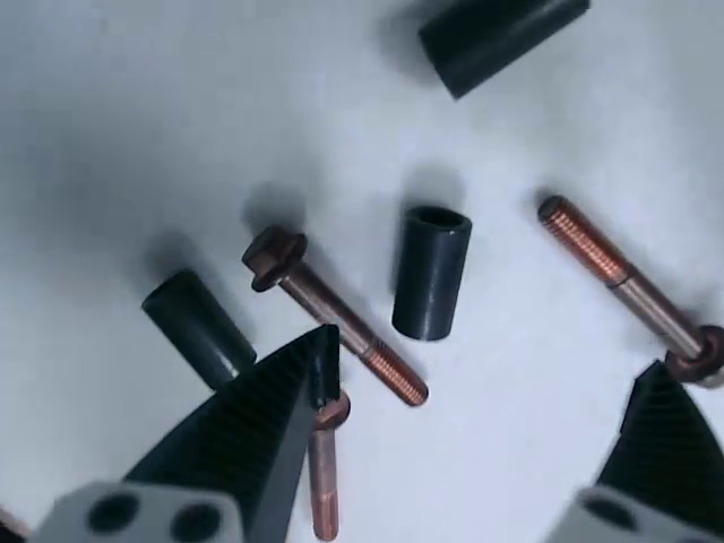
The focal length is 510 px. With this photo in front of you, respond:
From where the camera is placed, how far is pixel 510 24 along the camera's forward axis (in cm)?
10.7

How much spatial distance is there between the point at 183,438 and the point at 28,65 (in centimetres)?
10.0

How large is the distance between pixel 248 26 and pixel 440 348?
0.103 metres

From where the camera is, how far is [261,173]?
0.135 metres

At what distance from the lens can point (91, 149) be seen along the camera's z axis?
0.436ft

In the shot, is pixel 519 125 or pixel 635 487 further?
pixel 519 125

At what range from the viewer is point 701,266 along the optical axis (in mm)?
146

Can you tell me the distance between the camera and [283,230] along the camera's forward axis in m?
0.131

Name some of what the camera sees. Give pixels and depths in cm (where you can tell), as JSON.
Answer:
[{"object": "bolt", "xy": [338, 321]}, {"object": "sleeve", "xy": [430, 272], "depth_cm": 12.9}]

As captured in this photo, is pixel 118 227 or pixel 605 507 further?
pixel 118 227

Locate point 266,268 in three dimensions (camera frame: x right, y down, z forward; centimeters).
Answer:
(-2.6, -0.1, 12.8)

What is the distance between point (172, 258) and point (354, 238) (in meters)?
0.052

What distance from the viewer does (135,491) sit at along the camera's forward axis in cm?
7.6

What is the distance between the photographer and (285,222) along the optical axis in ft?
0.462

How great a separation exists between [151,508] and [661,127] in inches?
5.42

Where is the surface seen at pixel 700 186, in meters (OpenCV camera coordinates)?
(0.087, -0.023, 0.136)

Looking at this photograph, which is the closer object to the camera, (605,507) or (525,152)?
(605,507)

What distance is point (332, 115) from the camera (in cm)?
12.8
